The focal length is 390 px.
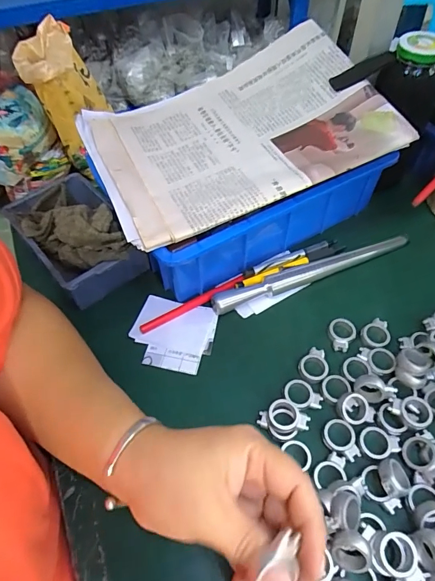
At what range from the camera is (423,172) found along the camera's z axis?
1.613 feet

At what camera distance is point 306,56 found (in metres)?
0.43

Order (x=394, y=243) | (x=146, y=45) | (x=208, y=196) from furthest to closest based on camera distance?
(x=146, y=45) → (x=394, y=243) → (x=208, y=196)

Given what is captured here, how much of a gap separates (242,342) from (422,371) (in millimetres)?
162

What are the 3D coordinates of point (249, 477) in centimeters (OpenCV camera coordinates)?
(1.8, 10.3, 21.5)

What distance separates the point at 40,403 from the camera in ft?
0.88

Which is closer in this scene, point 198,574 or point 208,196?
point 198,574

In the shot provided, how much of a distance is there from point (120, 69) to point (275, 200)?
2045 millimetres

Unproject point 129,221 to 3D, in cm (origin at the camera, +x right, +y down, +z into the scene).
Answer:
(-8.1, -6.4, 35.7)

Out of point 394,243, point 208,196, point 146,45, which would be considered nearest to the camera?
point 208,196

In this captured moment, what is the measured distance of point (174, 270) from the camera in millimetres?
415

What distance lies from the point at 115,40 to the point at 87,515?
236.3cm

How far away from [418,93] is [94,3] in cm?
190.0

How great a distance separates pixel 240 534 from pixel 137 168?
33.1 cm

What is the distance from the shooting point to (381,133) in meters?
0.38

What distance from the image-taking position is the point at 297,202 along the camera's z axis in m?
0.38

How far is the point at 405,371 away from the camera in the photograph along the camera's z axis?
0.34m

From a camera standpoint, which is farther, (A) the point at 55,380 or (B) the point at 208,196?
(B) the point at 208,196

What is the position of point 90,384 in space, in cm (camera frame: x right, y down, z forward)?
(-8.7, 6.4, 26.6)

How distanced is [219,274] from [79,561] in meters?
0.28

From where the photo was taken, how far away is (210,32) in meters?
2.01

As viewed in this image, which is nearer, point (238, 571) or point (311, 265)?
point (238, 571)

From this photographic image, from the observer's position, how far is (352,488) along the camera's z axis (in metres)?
0.29
